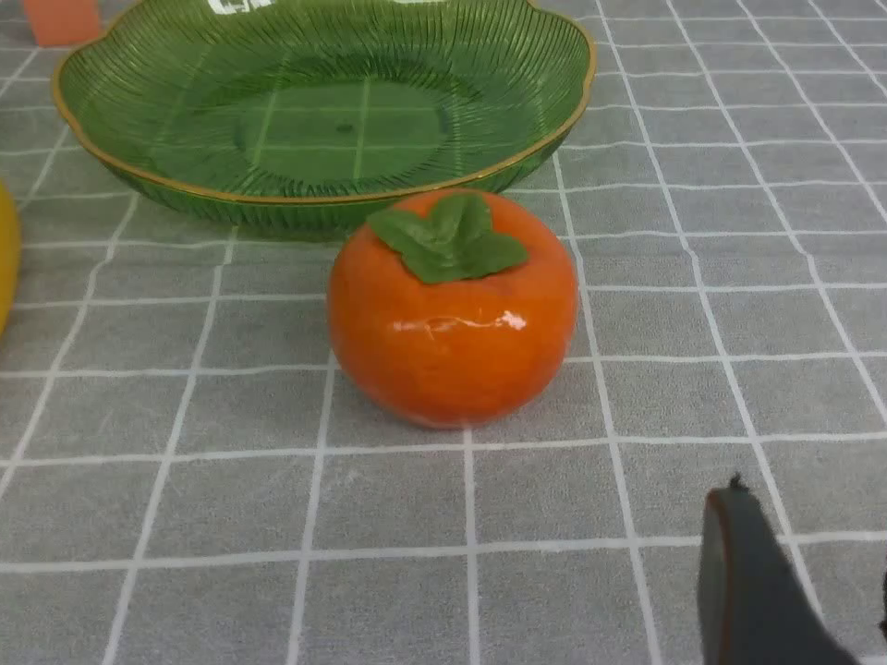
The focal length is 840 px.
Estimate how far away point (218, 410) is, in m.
0.285
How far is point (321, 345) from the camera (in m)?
0.308
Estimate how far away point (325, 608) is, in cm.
23.3
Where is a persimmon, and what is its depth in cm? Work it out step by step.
Location: (450, 320)
Edges: (329, 321), (578, 296)
Apparent span = sqrt((578 - 329)^2 + (321 - 296)^2) = 250 px
Physical span ≈ 7.8 cm
Distance from the camera = focal length * physical span / apparent span = 840 * 7.8 / 250 = 26.2 cm
